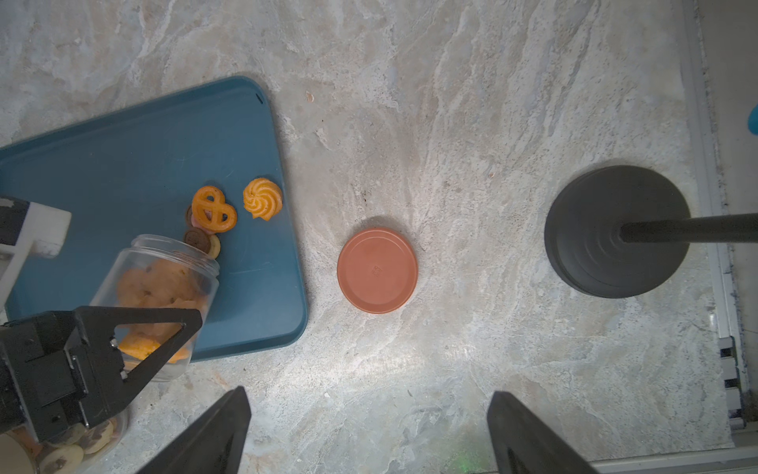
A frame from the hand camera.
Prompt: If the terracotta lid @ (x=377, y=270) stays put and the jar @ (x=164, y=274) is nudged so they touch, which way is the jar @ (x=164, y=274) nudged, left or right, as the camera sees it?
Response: Right.

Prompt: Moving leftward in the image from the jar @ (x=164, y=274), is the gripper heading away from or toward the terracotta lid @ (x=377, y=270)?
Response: Away from.

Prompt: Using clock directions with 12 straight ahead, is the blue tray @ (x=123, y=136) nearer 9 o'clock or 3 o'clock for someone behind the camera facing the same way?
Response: 9 o'clock.

